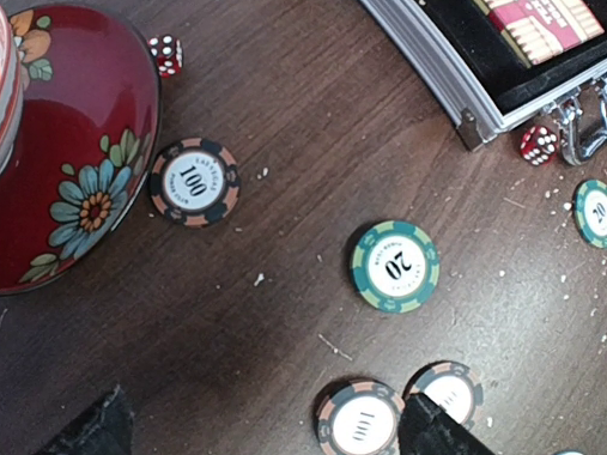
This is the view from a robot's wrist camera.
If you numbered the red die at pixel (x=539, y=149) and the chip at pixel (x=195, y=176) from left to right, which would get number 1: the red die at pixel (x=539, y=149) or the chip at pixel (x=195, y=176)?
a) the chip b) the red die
a)
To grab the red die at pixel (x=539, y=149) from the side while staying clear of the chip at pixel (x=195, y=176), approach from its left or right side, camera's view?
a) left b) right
b)
